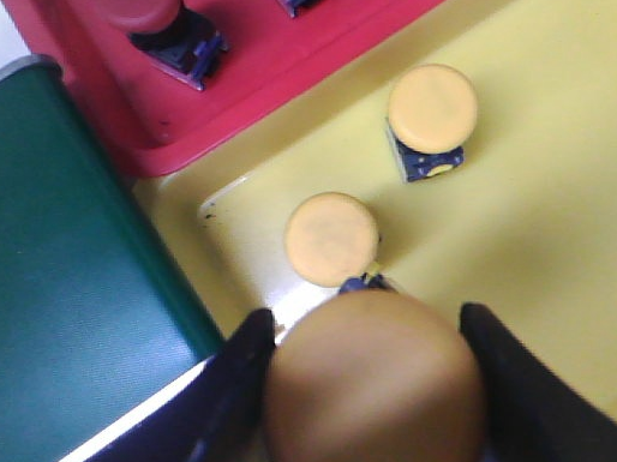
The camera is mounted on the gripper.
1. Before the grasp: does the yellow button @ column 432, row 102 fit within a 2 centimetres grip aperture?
No
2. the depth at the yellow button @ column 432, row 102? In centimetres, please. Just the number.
24.3
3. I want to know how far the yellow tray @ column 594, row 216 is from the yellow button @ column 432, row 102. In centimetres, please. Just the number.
12.1
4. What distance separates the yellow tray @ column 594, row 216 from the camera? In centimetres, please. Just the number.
30.6
